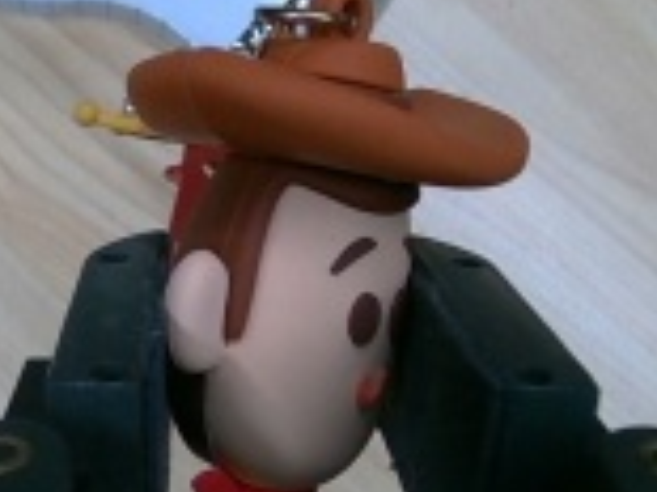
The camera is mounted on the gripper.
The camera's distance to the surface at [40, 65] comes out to 12.8 in.
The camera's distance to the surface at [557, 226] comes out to 14.0 in.
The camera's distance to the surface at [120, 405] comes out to 2.9 in.
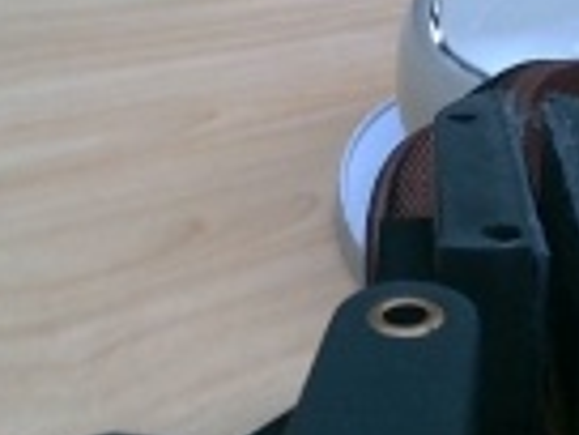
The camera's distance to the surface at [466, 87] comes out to 9.3 in.
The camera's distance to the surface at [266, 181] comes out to 13.7 in.
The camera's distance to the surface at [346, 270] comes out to 12.2 in.
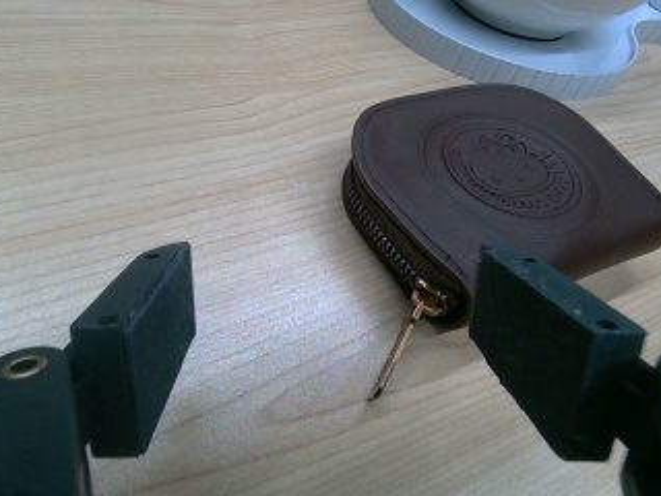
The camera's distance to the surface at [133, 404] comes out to 2.6 in.
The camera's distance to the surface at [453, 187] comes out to 5.9 in.
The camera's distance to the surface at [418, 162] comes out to 6.1 in.
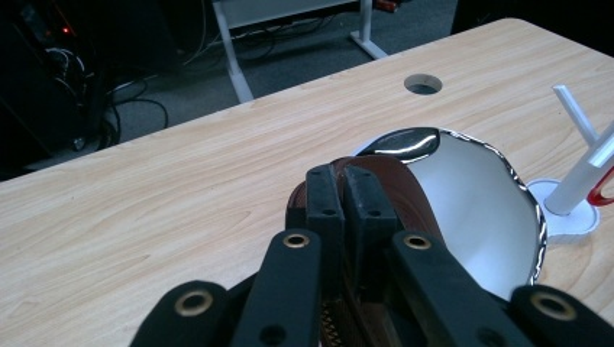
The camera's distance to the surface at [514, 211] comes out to 7.6 in.
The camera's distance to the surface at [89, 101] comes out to 57.0 in.
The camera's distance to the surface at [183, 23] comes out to 64.9 in.
